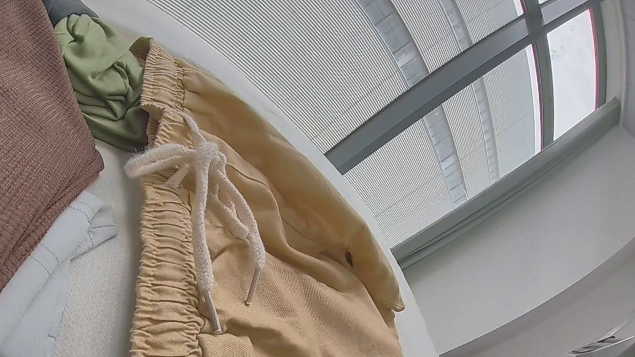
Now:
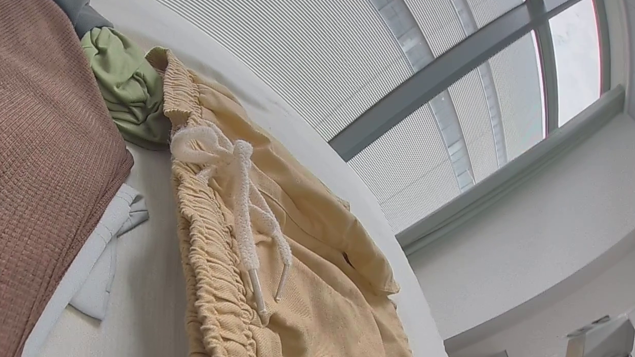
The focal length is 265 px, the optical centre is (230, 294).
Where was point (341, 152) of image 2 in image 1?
[336, 164]
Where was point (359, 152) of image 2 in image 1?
[354, 166]
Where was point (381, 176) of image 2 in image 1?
[375, 191]
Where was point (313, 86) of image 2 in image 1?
[309, 99]
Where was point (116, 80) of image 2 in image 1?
[91, 69]
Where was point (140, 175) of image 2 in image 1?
[112, 182]
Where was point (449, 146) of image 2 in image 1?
[442, 161]
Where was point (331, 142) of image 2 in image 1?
[326, 154]
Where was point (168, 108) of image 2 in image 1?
[145, 100]
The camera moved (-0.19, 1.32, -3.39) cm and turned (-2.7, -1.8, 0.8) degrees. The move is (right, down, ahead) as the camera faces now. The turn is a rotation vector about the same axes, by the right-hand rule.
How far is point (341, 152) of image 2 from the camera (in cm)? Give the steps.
Same point in image 1: (336, 164)
Lens distortion: too large to triangulate
Depth ≈ 127.9 cm
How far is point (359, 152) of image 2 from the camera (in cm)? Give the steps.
Same point in image 1: (354, 166)
Lens distortion: too large to triangulate
Depth ≈ 127.6 cm
